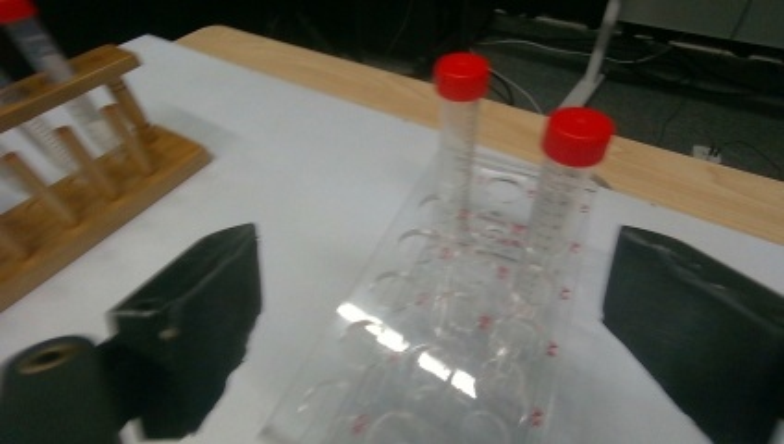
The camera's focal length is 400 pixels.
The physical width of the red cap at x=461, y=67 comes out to 2 cm.
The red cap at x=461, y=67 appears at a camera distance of 16 cm.
